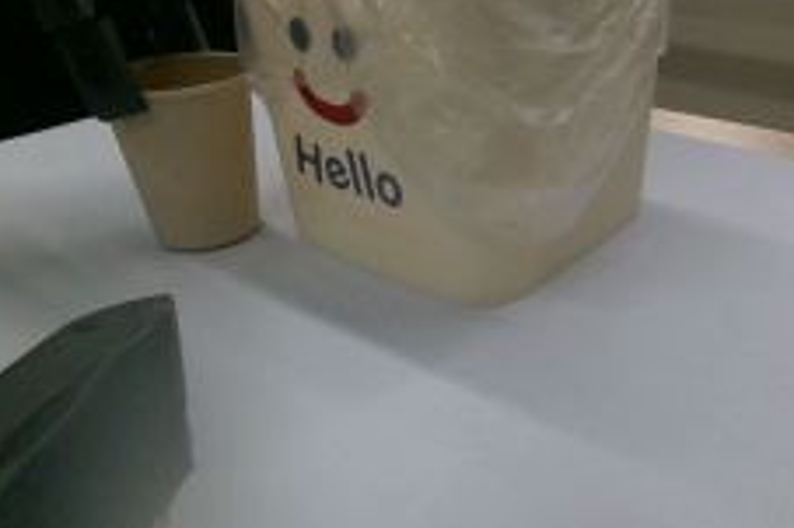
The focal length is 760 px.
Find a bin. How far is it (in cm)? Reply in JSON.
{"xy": [452, 19], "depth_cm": 25.4}
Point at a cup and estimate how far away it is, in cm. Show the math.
Location: (183, 141)
Endpoints: (127, 158), (252, 145)
Apparent span = sqrt((252 - 127)^2 + (158 - 145)^2) = 126 px
True span ≈ 5.5 cm
Depth = focal length * true span / apparent span = 760 * 5.5 / 126 = 33.2 cm
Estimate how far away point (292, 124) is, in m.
0.333
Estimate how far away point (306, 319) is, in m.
0.313
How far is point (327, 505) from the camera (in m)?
0.223
